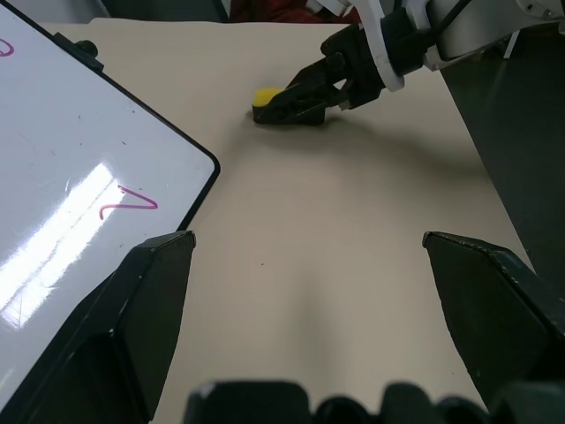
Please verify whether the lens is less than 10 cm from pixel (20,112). nope
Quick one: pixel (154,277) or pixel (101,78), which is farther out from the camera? pixel (101,78)
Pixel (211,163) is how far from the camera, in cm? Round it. 25
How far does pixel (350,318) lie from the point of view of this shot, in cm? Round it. 19
